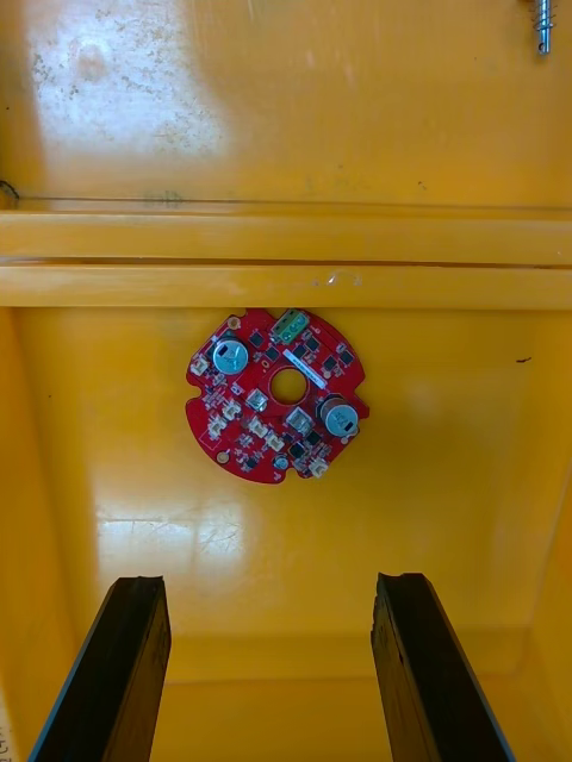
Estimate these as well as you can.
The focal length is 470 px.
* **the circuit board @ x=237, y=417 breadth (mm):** 92
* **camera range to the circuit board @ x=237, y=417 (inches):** 9.4
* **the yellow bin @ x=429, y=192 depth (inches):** 8.6
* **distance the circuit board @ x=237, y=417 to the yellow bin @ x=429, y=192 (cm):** 14.2
